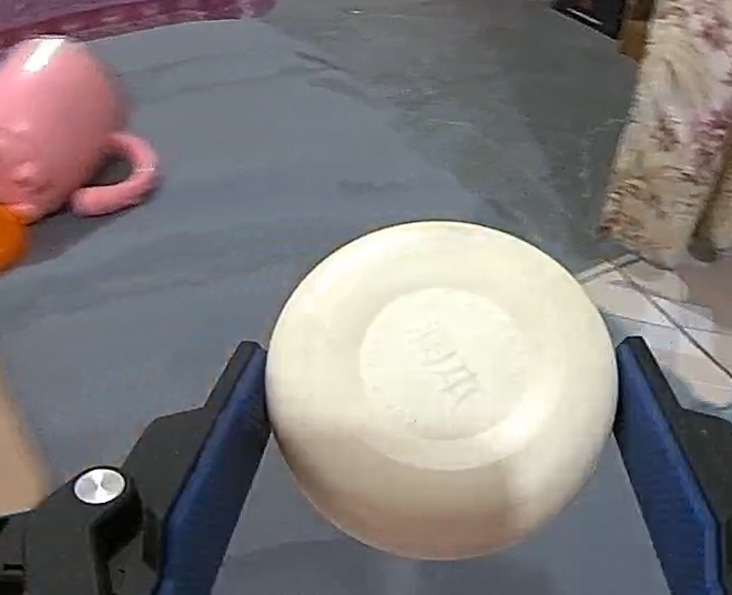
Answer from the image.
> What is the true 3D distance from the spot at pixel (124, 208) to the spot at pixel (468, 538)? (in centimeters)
27 cm
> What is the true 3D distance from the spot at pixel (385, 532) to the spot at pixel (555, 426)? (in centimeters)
3 cm
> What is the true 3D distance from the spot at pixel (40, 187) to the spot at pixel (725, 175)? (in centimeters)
95 cm
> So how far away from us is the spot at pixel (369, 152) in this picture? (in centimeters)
36 cm
